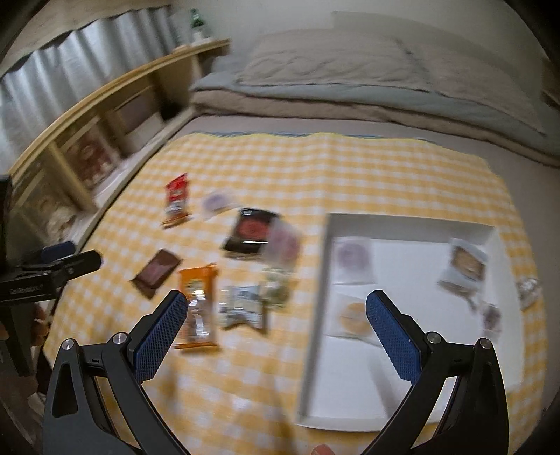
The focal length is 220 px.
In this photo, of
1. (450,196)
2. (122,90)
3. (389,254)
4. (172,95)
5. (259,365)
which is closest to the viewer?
(259,365)

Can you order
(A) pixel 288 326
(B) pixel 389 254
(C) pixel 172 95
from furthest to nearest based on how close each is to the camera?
1. (C) pixel 172 95
2. (B) pixel 389 254
3. (A) pixel 288 326

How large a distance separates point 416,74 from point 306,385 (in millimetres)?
905

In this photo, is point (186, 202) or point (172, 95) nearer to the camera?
point (186, 202)

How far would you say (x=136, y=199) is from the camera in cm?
43.0

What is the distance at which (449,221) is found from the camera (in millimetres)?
243

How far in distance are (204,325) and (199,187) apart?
0.30 meters

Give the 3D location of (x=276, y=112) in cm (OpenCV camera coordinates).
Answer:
(0.0, -39.0, 65.2)

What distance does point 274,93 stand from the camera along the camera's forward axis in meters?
0.62

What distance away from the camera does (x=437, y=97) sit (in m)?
0.46

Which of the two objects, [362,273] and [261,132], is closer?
[362,273]

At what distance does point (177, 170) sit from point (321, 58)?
2.030 feet

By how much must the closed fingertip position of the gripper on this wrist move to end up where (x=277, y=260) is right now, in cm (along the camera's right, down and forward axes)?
(0.0, 0.6, 15.8)

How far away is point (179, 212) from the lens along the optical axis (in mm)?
378

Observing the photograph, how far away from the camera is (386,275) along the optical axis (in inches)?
10.23

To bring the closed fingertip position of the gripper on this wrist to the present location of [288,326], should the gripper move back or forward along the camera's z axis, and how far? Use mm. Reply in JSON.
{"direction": "forward", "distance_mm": 117}

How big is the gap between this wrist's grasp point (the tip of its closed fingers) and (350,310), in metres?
0.15

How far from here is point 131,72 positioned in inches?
16.46

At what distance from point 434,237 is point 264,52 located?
2.802ft

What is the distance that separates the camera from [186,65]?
0.67m

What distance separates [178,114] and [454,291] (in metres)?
1.04

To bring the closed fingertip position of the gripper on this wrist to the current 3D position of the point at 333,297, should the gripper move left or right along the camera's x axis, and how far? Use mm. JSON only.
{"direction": "right", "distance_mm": 71}

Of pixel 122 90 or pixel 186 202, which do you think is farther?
pixel 122 90

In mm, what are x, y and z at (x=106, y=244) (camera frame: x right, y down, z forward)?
(-358, 32, 353)

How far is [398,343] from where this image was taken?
0.07 meters

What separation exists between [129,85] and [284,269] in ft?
2.99

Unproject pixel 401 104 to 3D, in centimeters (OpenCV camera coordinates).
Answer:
(39.1, -39.1, 51.0)
